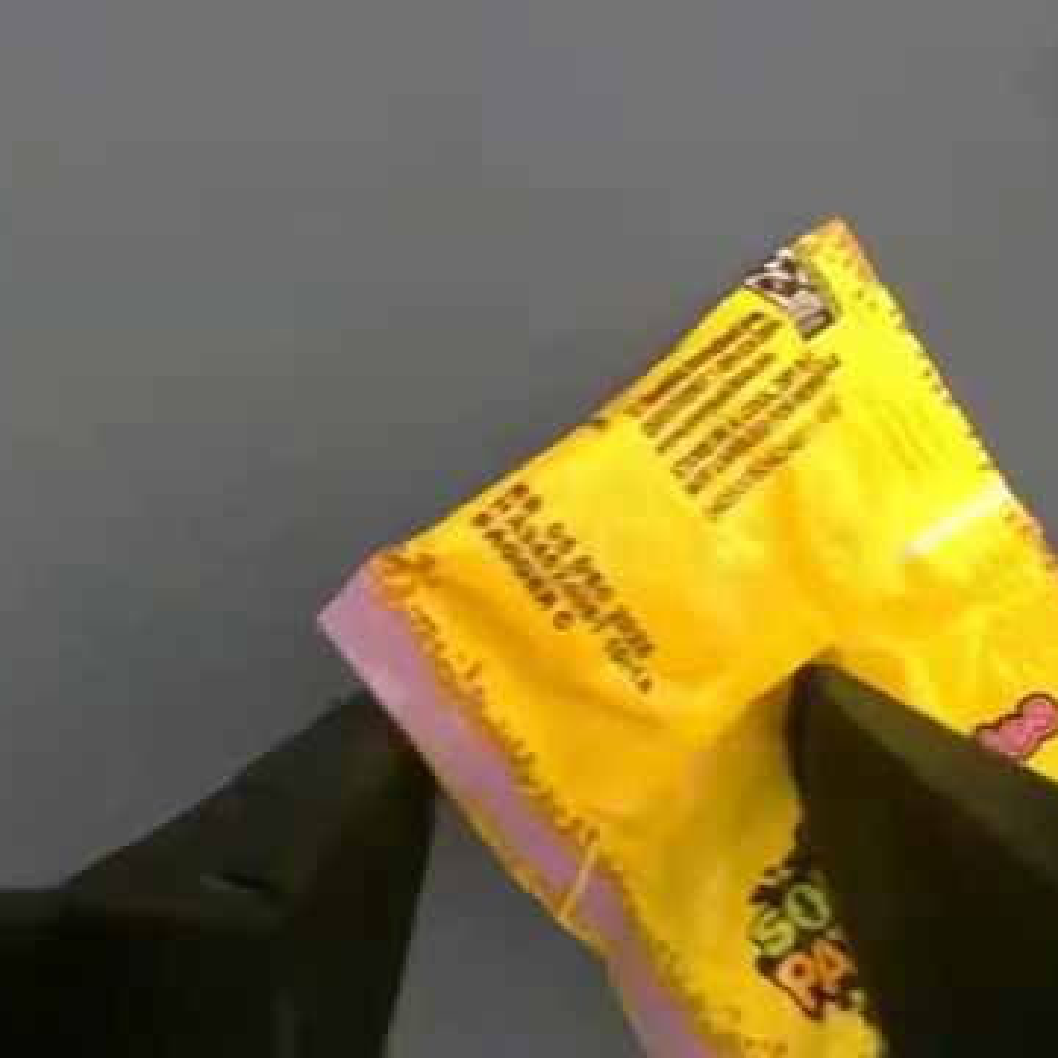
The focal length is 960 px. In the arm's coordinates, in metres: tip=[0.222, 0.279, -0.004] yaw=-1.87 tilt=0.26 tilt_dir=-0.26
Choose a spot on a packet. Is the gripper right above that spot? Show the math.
Packet: at (774, 524)
Where the gripper would land: (629, 695)
Offset right in the image ≈ 0.015 m
Offset up in the image ≈ 0.020 m
Image right, in the arm's axes = (cos(yaw), sin(yaw)) = (cos(-1.87), sin(-1.87)) = (-0.295, -0.956)
Image up, in the arm's axes = (-sin(yaw), cos(yaw)) = (0.956, -0.295)
Move = offset right × image right + offset up × image up = 0.015 × (-0.295, -0.956) + 0.020 × (0.956, -0.295) = (0.015, -0.020) m
Goal = tip + move = (0.222, 0.279) + (0.015, -0.020) = (0.237, 0.259) m
Distance to move = √(0.015² + (-0.020)²) = 0.025 m
Lined up (within 0.02 m)? 0.025 ≥ 0.02, so no
